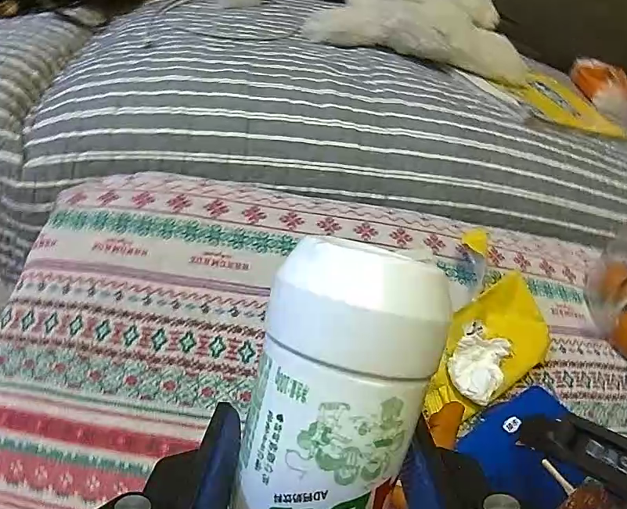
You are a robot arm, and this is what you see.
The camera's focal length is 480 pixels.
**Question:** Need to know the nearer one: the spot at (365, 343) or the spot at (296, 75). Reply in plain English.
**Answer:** Between the spot at (296, 75) and the spot at (365, 343), the nearer to the camera turns out to be the spot at (365, 343).

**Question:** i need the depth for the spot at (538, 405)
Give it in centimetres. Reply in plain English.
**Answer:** The scene depth at the spot at (538, 405) is 27.1 cm.

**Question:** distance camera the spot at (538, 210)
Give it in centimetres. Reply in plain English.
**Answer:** The scene depth at the spot at (538, 210) is 43.2 cm.

